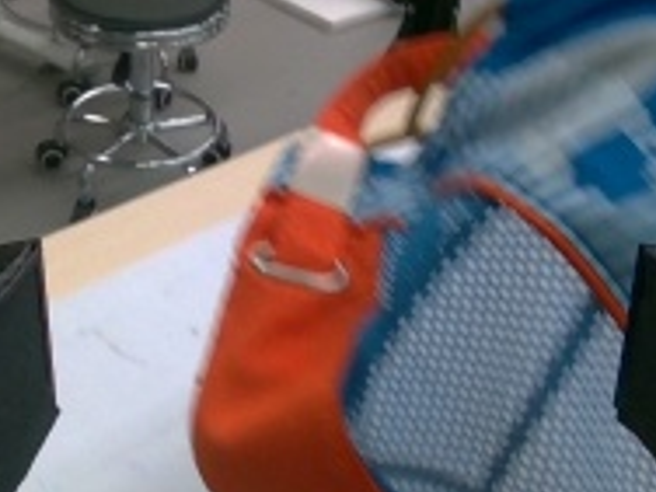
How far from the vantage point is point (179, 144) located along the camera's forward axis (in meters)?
1.512

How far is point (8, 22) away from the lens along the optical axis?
1863mm

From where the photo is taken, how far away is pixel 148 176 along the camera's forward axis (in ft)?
4.979

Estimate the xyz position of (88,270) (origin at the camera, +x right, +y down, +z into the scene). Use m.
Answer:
(-0.147, 0.015, 0.453)

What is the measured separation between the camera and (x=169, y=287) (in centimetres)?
42.6

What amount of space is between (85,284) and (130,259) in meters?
0.034

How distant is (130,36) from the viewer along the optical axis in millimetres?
1191

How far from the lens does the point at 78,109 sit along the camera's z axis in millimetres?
1498

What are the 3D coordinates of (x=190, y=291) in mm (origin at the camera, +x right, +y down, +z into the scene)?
(-79, 26, 426)

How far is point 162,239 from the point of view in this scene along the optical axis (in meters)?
0.486

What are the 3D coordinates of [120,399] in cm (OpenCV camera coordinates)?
(-10.1, 7.5, 36.1)

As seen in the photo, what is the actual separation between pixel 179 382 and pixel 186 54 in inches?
65.49

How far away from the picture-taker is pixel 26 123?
5.375 feet

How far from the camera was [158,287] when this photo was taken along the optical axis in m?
0.424
